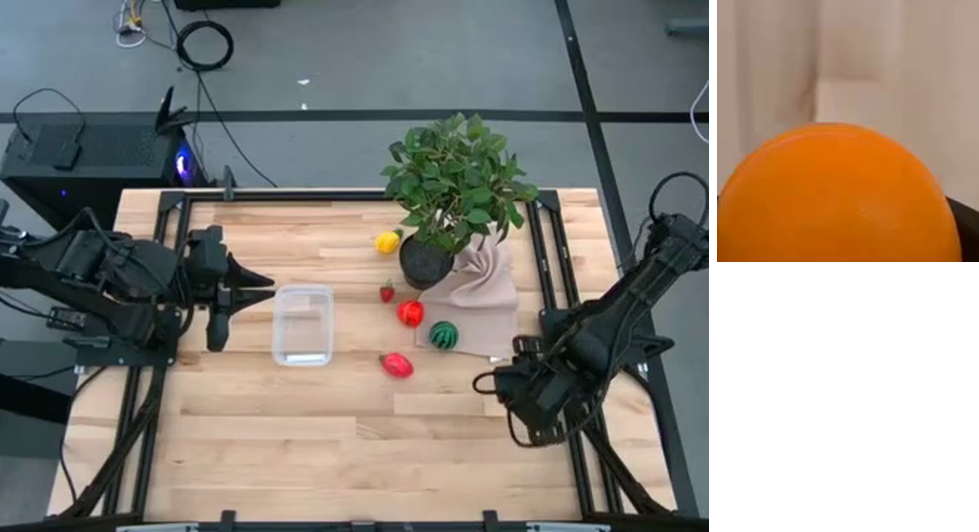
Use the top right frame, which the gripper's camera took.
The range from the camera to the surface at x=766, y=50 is 239 mm.
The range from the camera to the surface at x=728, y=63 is 240 mm.
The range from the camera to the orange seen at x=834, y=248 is 73 mm.
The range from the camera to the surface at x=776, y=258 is 73 mm.
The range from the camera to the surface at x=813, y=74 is 243 mm.
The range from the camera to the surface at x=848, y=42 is 240 mm.
